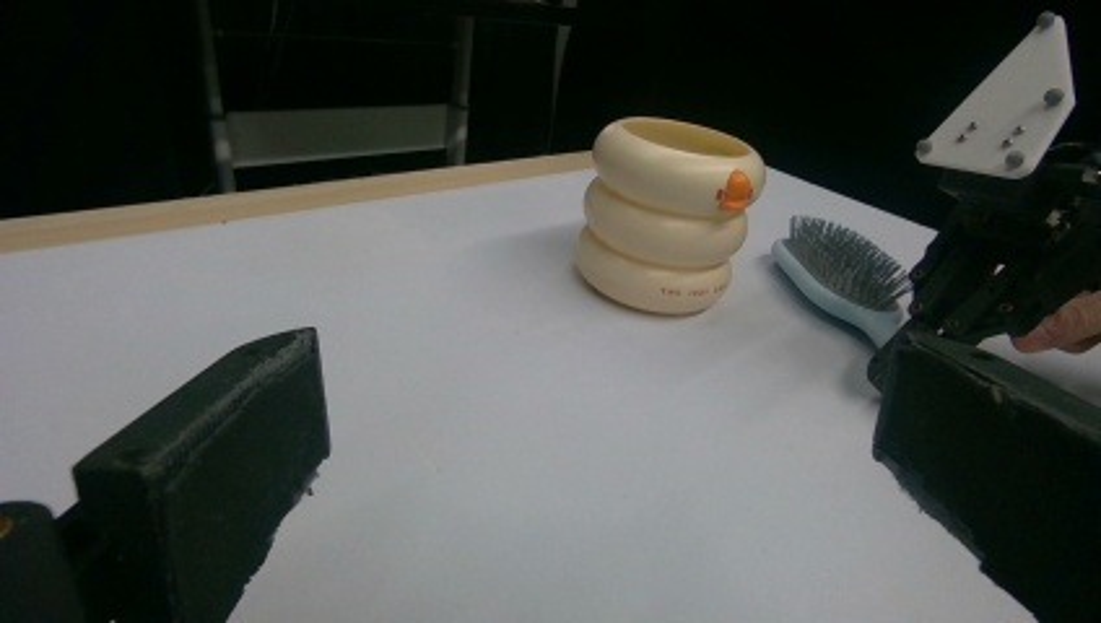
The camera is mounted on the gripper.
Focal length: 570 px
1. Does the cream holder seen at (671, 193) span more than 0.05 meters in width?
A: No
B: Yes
B
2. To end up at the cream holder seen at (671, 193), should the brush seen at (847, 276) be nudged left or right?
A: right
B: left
B
